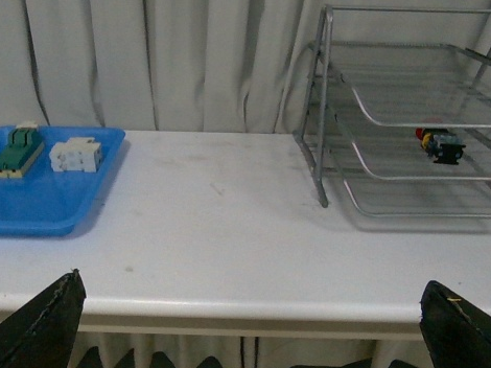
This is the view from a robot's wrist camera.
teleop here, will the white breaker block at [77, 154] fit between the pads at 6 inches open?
Yep

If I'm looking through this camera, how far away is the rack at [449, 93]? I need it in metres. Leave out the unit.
0.668

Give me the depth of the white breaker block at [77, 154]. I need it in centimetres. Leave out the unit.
67.8

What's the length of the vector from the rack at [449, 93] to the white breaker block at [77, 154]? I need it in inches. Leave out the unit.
24.0

